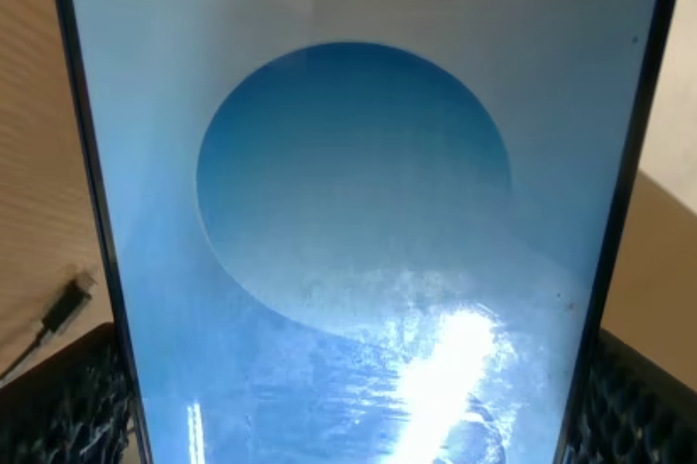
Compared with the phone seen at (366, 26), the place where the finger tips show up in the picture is lower.
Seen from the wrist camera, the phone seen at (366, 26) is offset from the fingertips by 0.2 centimetres right.
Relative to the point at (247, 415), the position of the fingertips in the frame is higher.
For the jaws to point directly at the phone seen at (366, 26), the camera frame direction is up.
